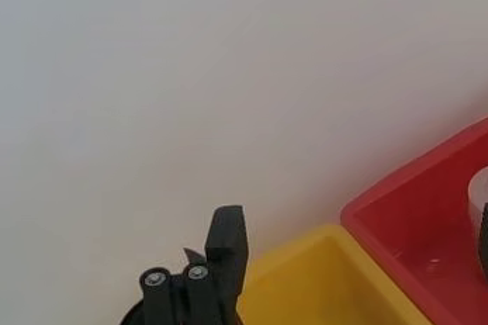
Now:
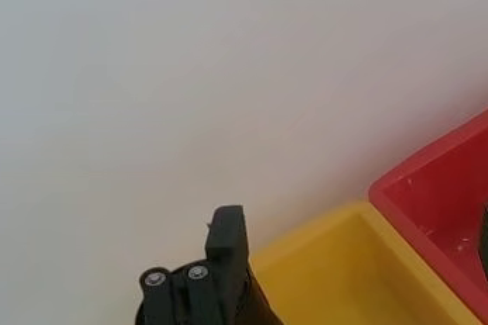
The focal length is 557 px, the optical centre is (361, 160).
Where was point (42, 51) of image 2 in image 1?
[25, 81]
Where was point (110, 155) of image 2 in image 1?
[88, 181]
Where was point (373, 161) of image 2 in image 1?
[344, 185]
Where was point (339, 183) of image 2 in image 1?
[312, 207]
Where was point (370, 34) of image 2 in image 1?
[342, 65]
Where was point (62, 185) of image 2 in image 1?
[40, 210]
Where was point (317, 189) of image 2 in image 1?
[290, 212]
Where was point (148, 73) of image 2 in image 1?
[128, 102]
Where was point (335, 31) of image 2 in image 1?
[309, 62]
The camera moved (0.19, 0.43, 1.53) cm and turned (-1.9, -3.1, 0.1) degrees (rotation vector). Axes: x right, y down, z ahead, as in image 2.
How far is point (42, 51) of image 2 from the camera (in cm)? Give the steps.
In image 1: (25, 81)
Lens distortion: small
Without the rotation = (25, 81) rotated by (1.9, 3.1, -0.1) degrees = (63, 65)
Disparity in x = 63 - 42 = 21 px
Pixels from centre = 63 - 361 = -298 px
Depth = (focal length * move right - pixels from centre * move ahead) / disparity = (557 * 0.19 - (-298) * 1.53) / 21 = (105.83 - (-455.94)) / 21 = 561.77 / 21 = 26.8 cm
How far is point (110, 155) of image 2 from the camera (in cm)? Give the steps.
In image 1: (88, 181)
Lens distortion: small
Without the rotation = (88, 181) rotated by (1.9, 3.1, -0.1) degrees = (125, 163)
Disparity in x = 125 - 110 = 15 px
Pixels from centre = 125 - 361 = -236 px
Depth = (focal length * move right - pixels from centre * move ahead) / disparity = (557 * 0.19 - (-236) * 1.53) / 15 = (105.83 - (-361.08)) / 15 = 466.91 / 15 = 31.1 cm
